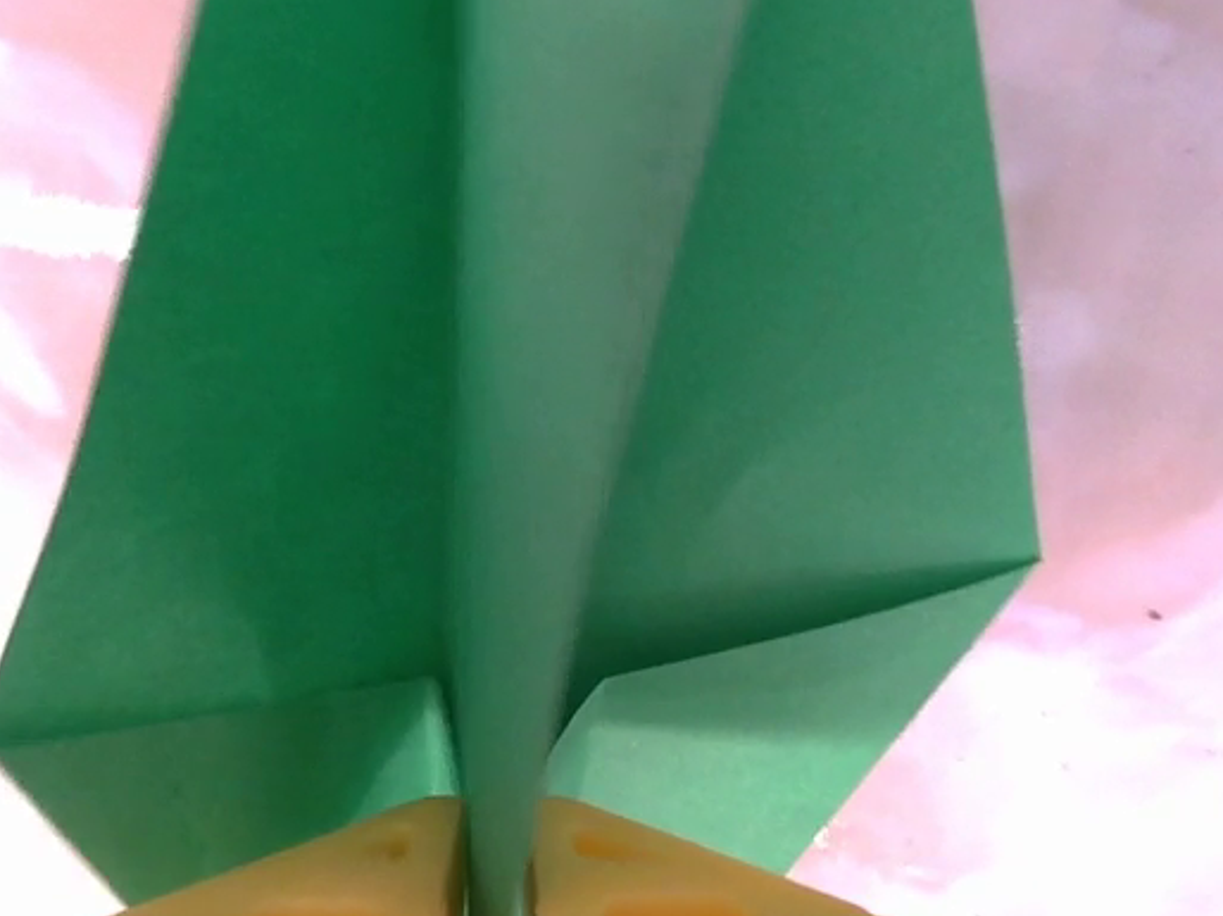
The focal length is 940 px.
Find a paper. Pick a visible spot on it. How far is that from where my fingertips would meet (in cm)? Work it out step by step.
Where the fingertips would meet: pixel (497, 839), depth ≈ 9.3 cm
Paper: pixel (562, 374), depth ≈ 9.9 cm
Forward = object depth - fingertip depth = 9.9 - 9.3 = 0.6 cm
Right of the fingertips ≈ 0.7 cm
Down from the fingertips ≈ -4.7 cm
Straight-line distance = √(forward² + right² + down²) = √(0.6² + 0.7² + (-4.7)²) = 4.8 cm
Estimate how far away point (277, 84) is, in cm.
9.0
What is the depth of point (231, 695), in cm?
11.2
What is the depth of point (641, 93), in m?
0.088
